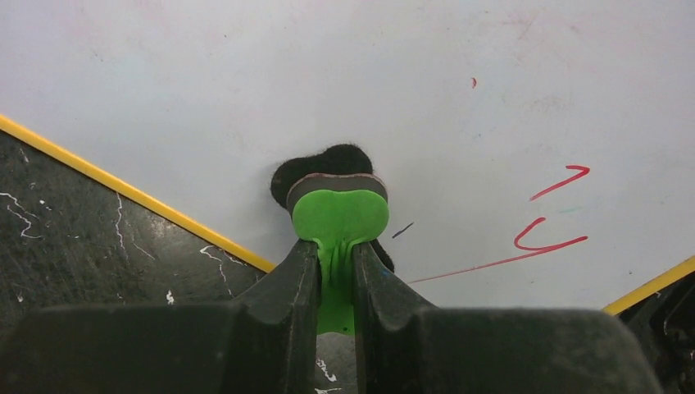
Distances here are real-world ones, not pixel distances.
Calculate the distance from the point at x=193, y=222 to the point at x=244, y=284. Approx. 36 millimetres.
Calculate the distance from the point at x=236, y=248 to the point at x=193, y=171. Approx. 40 millimetres.
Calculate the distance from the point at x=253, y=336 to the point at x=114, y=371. Approx. 15 millimetres.
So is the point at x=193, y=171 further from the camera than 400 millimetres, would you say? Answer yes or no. No.
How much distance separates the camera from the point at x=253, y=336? Approx. 42 millimetres.
